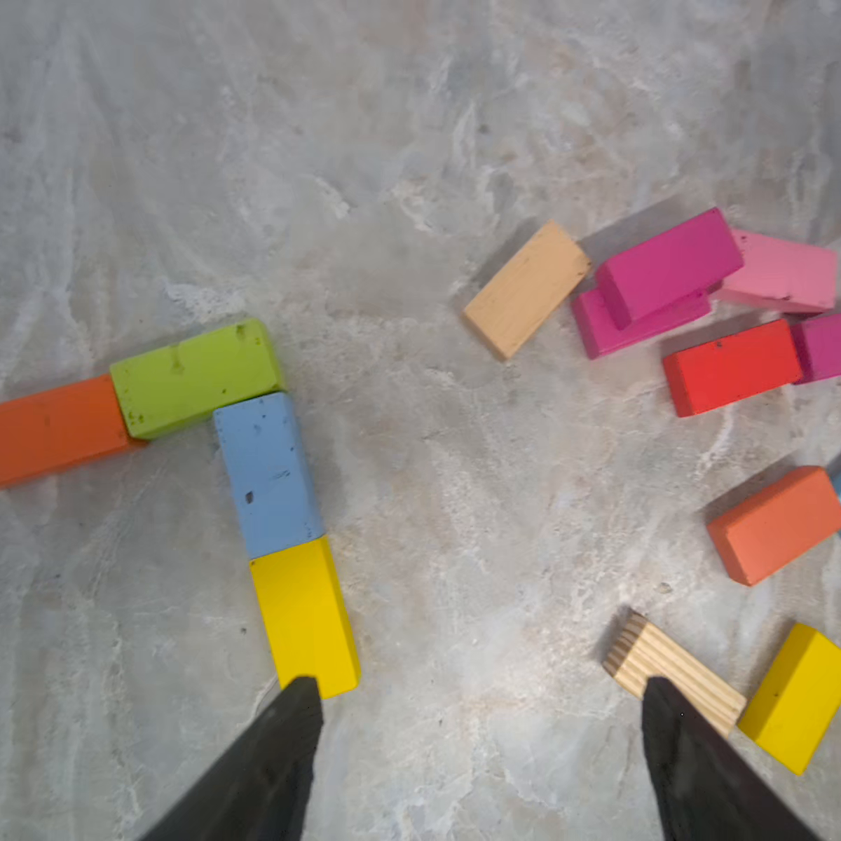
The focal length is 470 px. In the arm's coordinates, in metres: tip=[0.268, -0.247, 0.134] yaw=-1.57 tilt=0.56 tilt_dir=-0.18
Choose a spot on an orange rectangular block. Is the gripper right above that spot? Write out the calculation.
Orange rectangular block: pixel (775, 527)
Going straight down, the gripper lands at: (451, 566)
Gap right in the image ≈ 0.154 m
Gap up in the image ≈ 0.017 m
Image right, in the arm's axes = (cos(yaw), sin(yaw)) = (cos(-1.57), sin(-1.57)) = (0.001, -1.000)
Image up, in the arm's axes = (-sin(yaw), cos(yaw)) = (1.000, 0.001)
Move = gap right × image right + gap up × image up = 0.154 × (0.001, -1.000) + 0.017 × (1.000, 0.001) = (0.017, -0.154) m
Target = tip + move = (0.268, -0.247) + (0.017, -0.154) = (0.285, -0.401) m
Length of the move = √(0.017² + (-0.154)²) = 0.155 m
Lined up (within 0.02 m)? 0.155 ≥ 0.02, so no
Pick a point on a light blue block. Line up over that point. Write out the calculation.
Light blue block: pixel (256, 425)
Going straight down, the gripper lands at: (451, 566)
Gap right in the image ≈ -0.082 m
Gap up in the image ≈ 0.060 m
Image right, in the arm's axes = (cos(yaw), sin(yaw)) = (cos(-1.57), sin(-1.57)) = (0.001, -1.000)
Image up, in the arm's axes = (-sin(yaw), cos(yaw)) = (1.000, 0.001)
Move = gap right × image right + gap up × image up = -0.082 × (0.001, -1.000) + 0.060 × (1.000, 0.001) = (0.060, 0.082) m
Target = tip + move = (0.268, -0.247) + (0.060, 0.082) = (0.328, -0.165) m
Length of the move = √(0.060² + 0.082²) = 0.102 m
Lined up before moving (within 0.02 m)? 0.102 ≥ 0.02, so no
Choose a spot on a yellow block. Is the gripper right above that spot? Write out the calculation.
Yellow block: pixel (794, 705)
Going straight down, the gripper lands at: (451, 566)
Gap right in the image ≈ 0.161 m
Gap up in the image ≈ -0.061 m
Image right, in the arm's axes = (cos(yaw), sin(yaw)) = (cos(-1.57), sin(-1.57)) = (0.001, -1.000)
Image up, in the arm's axes = (-sin(yaw), cos(yaw)) = (1.000, 0.001)
Move = gap right × image right + gap up × image up = 0.161 × (0.001, -1.000) + (-0.061) × (1.000, 0.001) = (-0.061, -0.161) m
Target = tip + move = (0.268, -0.247) + (-0.061, -0.161) = (0.207, -0.408) m
Length of the move = √((-0.061)² + (-0.161)²) = 0.172 m
Lined up (within 0.02 m)? 0.172 ≥ 0.02, so no
